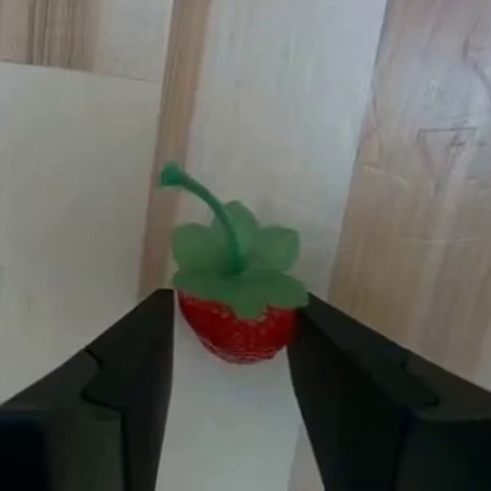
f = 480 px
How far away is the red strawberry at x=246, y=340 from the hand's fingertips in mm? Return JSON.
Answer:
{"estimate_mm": 13}
